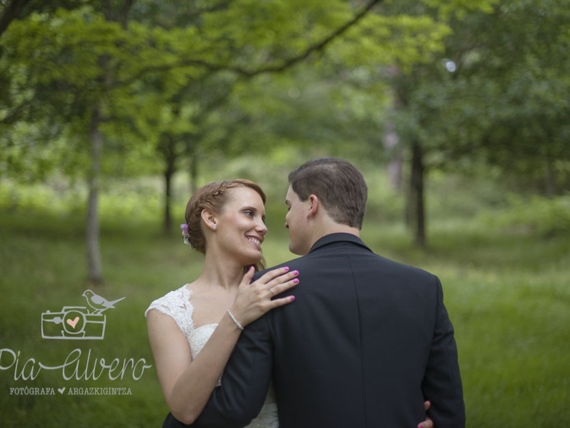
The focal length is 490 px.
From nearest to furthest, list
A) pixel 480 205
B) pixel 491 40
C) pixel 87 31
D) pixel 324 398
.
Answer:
1. pixel 324 398
2. pixel 87 31
3. pixel 491 40
4. pixel 480 205

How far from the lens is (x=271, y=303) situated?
6.56 feet

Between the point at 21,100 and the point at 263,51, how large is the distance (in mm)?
9571

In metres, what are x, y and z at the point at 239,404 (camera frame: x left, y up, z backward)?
(0.19, -0.79, -2.02)

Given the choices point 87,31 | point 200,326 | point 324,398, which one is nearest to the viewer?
point 324,398

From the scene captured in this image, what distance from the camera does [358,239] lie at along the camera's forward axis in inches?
87.9

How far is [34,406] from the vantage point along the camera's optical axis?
4.33 meters

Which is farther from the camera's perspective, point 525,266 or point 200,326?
point 525,266

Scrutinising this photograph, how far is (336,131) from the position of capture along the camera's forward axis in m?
15.6

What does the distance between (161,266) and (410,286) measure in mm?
10057

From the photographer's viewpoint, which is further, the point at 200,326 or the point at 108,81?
the point at 108,81

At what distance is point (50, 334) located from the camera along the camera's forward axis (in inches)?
260

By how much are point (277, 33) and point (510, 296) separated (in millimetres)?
5933

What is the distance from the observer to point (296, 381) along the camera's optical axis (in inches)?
81.4

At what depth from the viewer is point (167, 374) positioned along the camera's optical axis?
7.45ft

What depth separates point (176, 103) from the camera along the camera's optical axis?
13.0 metres

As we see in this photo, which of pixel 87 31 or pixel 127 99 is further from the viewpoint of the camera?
pixel 127 99

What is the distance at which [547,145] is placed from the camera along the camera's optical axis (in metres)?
9.91

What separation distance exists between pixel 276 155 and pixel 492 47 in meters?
11.0

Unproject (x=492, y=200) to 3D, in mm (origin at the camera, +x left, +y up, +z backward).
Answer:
(-8674, 573, -20460)

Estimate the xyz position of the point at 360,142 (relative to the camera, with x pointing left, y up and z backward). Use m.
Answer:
(-2.38, 2.26, -15.44)

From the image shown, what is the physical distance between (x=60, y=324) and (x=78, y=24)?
4.23m

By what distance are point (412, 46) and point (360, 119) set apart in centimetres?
696
